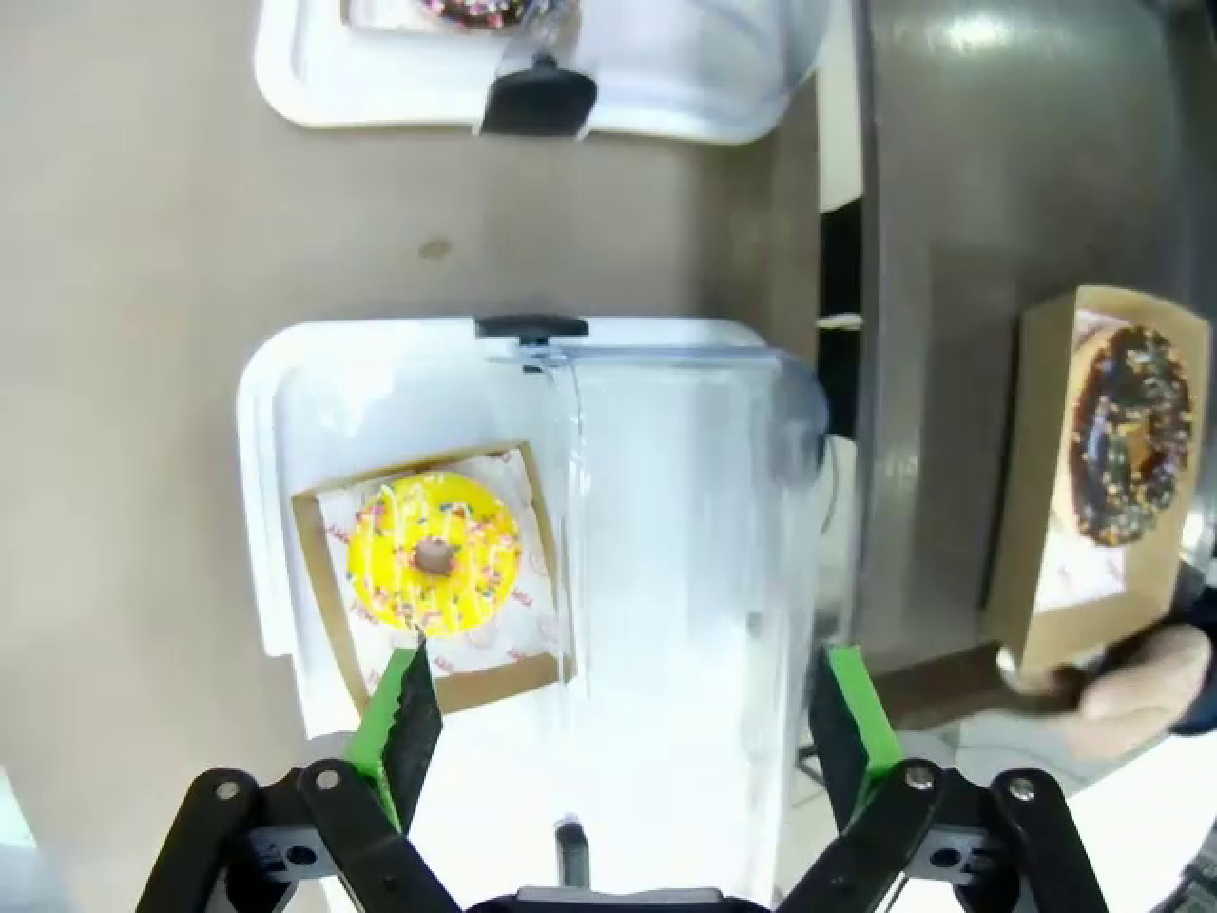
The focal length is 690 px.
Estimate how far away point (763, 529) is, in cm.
42.3
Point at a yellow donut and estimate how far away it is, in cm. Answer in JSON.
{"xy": [432, 565], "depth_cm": 35.4}
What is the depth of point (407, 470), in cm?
34.9
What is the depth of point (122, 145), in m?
0.292
